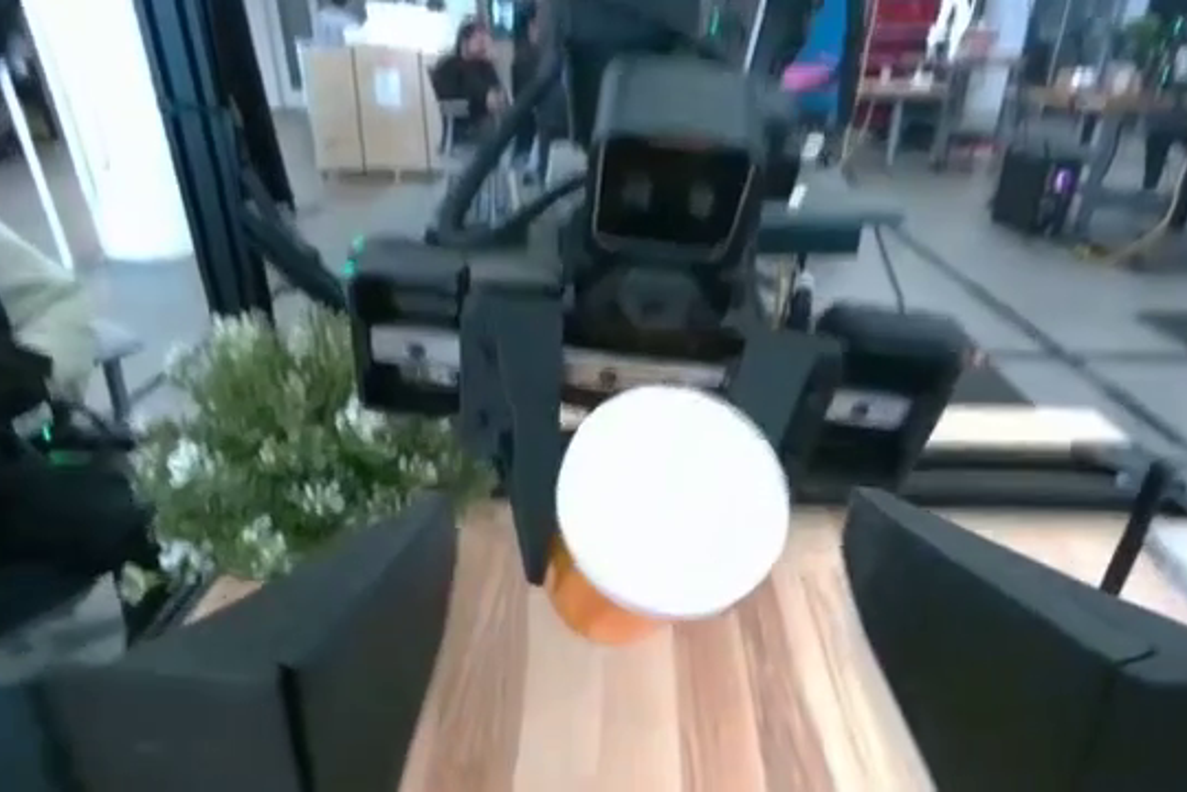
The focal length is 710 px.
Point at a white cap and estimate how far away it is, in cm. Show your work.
Position in the image: (673, 485)
Edges: (559, 475), (787, 532)
Span in pixels = sqrt((787 - 559)^2 + (532 - 475)^2) = 235 px
Actual span ≈ 4.5 cm
Depth = focal length * actual span / span in pixels = 710 * 4.5 / 235 = 13.6 cm
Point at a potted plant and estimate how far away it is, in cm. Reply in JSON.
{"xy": [278, 465], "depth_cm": 33.1}
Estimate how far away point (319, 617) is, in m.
0.066
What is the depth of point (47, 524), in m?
0.573
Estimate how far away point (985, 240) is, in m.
4.601
